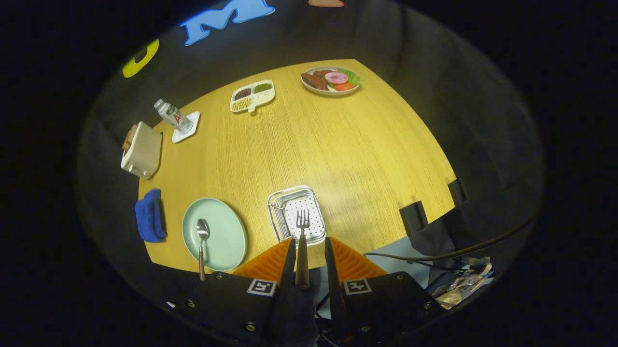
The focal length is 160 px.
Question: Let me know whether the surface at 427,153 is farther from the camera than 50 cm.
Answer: no

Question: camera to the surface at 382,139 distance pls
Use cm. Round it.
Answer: Estimated at 36 cm.

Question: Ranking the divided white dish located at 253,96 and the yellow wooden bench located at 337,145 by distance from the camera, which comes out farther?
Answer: The divided white dish sits farther back.

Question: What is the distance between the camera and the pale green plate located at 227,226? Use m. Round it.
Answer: Maybe 0.30 m.

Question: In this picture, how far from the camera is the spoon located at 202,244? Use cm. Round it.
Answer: Roughly 27 cm.

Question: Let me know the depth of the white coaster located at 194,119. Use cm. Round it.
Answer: Around 41 cm.

